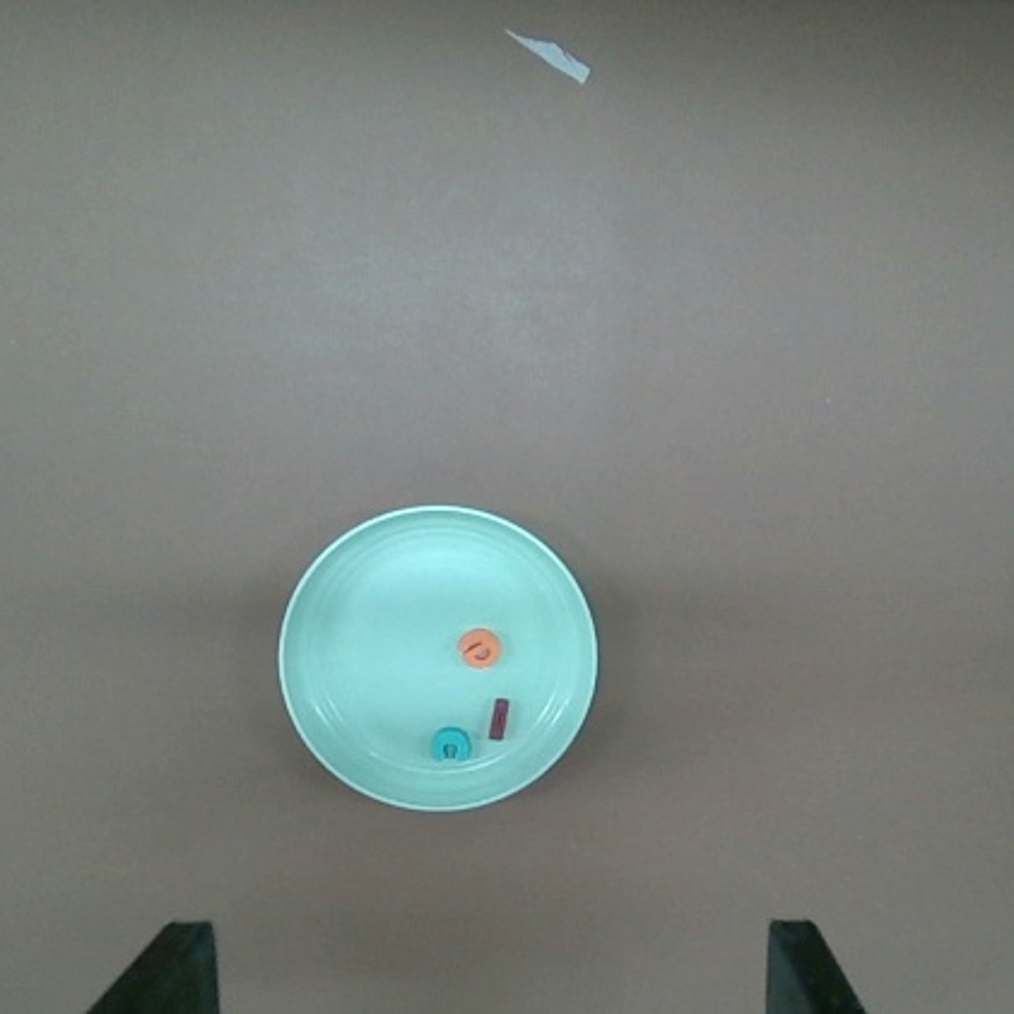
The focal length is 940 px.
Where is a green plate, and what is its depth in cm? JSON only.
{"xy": [379, 680], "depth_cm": 60.5}
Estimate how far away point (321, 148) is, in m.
0.548
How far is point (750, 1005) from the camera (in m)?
0.676
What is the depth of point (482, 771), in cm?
61.1
